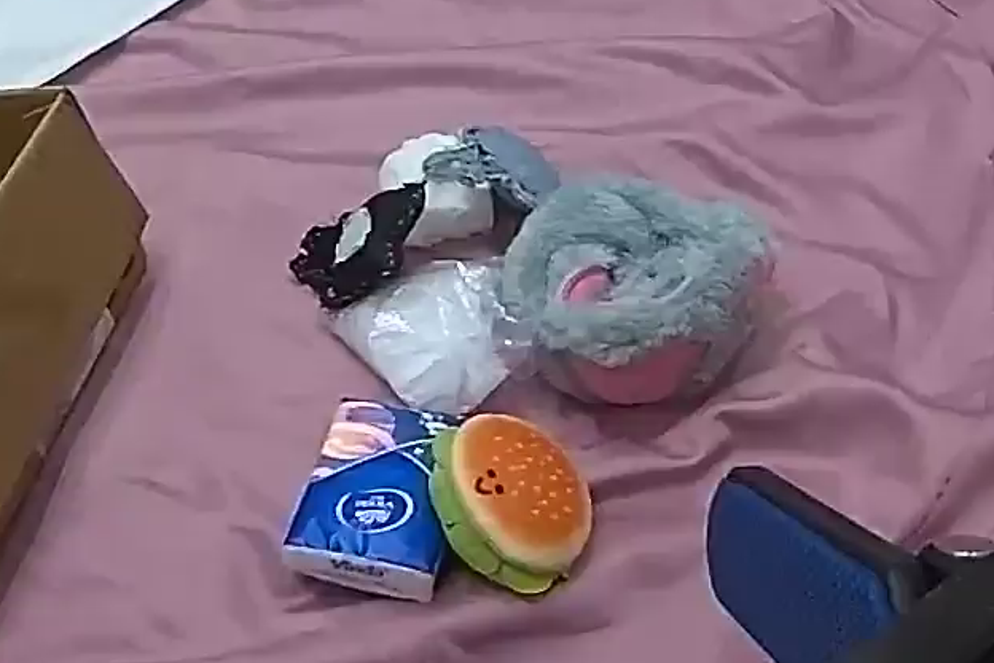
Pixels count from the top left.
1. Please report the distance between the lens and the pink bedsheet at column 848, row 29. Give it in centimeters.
The depth is 55.8 centimeters.
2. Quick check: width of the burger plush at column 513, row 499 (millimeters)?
Around 49 millimeters, I'd say.
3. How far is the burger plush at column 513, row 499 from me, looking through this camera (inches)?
The burger plush at column 513, row 499 sits about 14.5 inches away.
